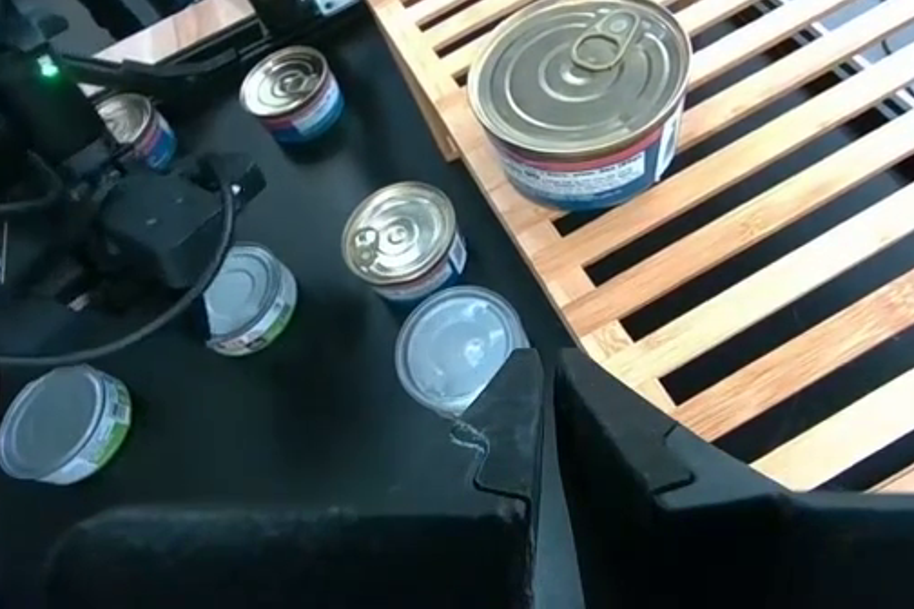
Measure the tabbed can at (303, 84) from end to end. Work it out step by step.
Actual size ≈ 7.9 cm
Opposite edges: (265, 123), (325, 63)
Apparent size = √((325 - 265)² + (123 - 63)²) = 85 px
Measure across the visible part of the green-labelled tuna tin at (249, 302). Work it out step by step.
Actual size ≈ 8.1 cm
Opposite edges: (221, 352), (275, 258)
Apparent size = √((275 - 221)² + (352 - 258)²) = 108 px
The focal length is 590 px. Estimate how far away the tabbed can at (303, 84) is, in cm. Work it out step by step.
Depth = focal length × actual size / apparent size = 590 × 7.9 / 85 = 54.8 cm
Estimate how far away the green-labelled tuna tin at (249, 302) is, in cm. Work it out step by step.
Depth = focal length × actual size / apparent size = 590 × 8.1 / 108 = 44.2 cm
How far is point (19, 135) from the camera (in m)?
0.285
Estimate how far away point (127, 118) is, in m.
0.581
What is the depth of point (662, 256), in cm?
22.9
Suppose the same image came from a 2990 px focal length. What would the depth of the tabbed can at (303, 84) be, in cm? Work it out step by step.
Depth = focal length × actual size / apparent size = 2990 × 7.9 / 85 = 277.9 cm
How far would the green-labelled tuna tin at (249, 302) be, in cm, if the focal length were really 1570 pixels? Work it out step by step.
Depth = focal length × actual size / apparent size = 1570 × 8.1 / 108 = 117.8 cm
